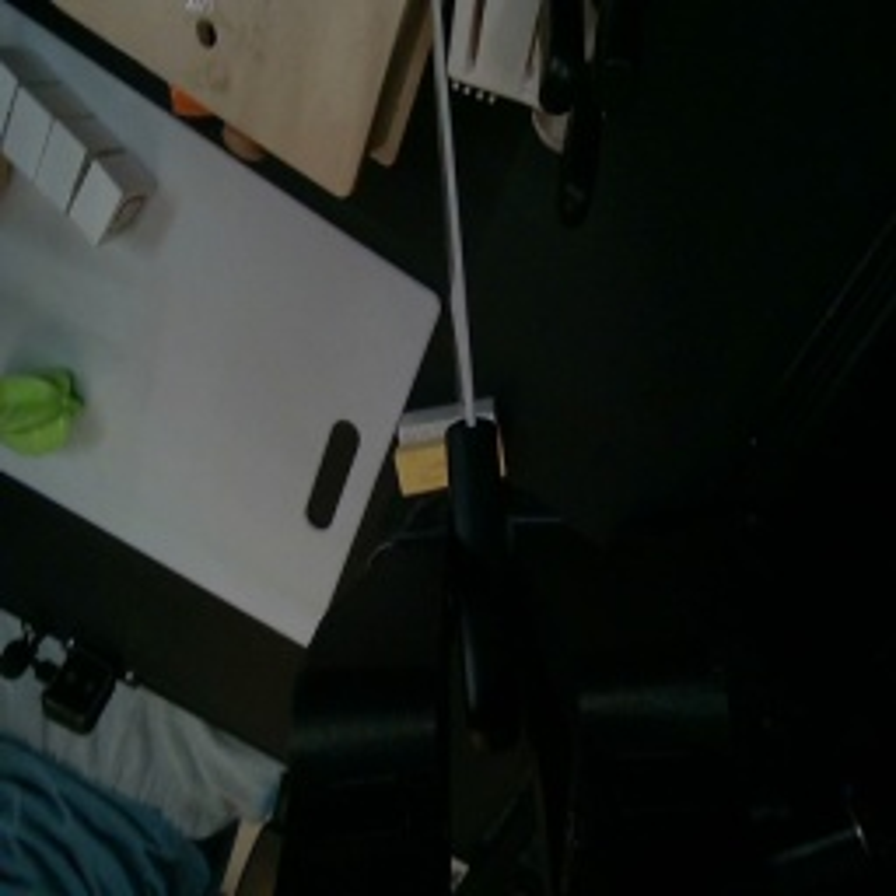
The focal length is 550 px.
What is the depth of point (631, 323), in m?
0.372
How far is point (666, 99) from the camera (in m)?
0.325
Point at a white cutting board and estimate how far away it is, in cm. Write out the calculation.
Position in the image: (215, 348)
Edge pixels: (40, 491), (254, 175)
Size in pixels = √((254 - 40)² + (491 - 175)²) = 382 px
True size ≈ 29.0 cm
Distance from the camera = focal length · true size / size in pixels = 550 · 29.0 / 382 = 41.8 cm
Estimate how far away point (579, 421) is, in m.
0.401
